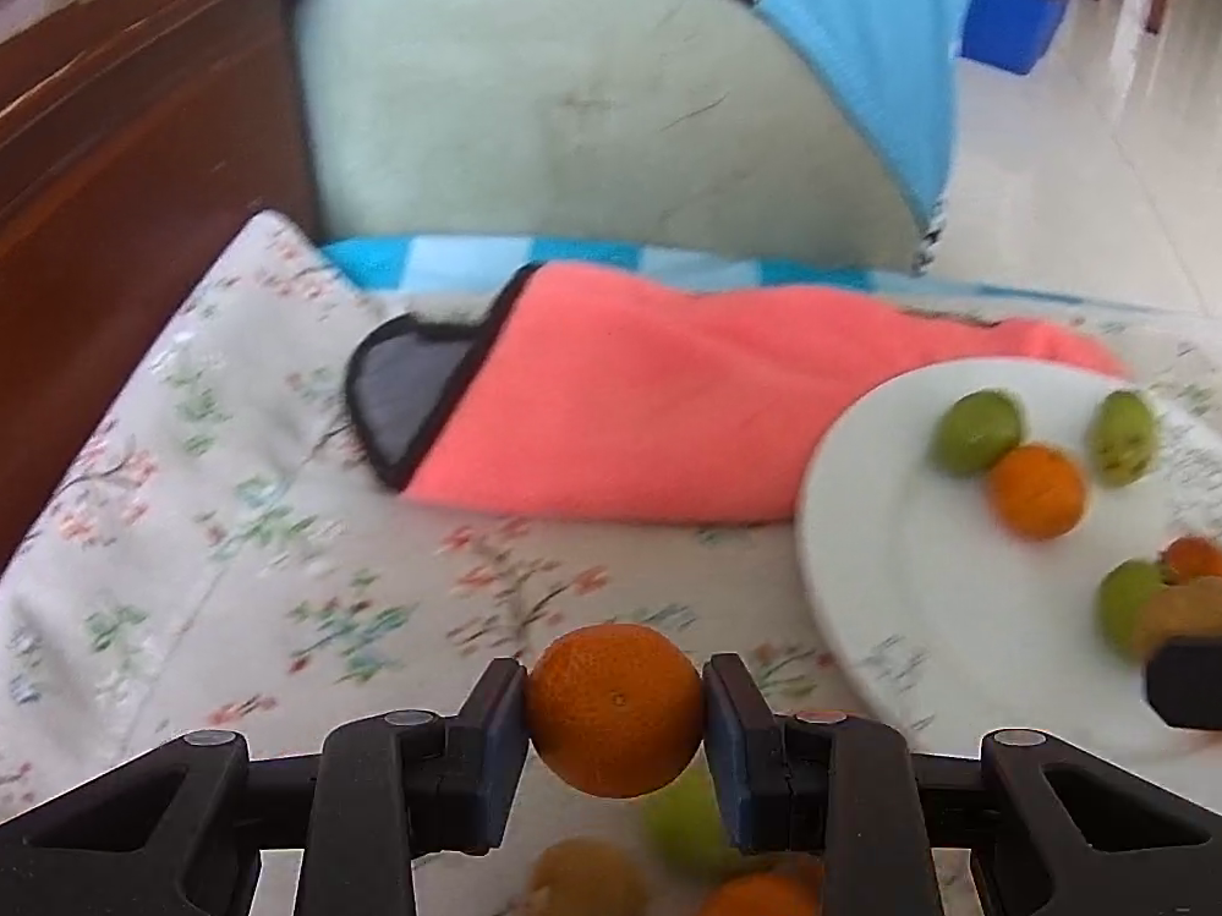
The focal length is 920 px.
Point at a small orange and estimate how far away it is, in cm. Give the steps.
Position in the image: (611, 697)
Edges: (614, 625), (614, 797)
Span in the image = 797 - 625 = 172 px
Physical span ~ 2.8 cm
Distance = focal length * physical span / span in the image = 920 * 2.8 / 172 = 15.0 cm
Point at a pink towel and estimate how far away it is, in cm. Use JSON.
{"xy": [604, 394], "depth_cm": 30.8}
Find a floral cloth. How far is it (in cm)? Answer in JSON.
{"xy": [217, 565], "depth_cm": 29.1}
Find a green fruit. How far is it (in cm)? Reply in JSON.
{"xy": [985, 427], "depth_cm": 30.0}
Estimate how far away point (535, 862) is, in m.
0.218
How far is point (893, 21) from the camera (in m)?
0.353
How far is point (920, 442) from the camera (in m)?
0.318
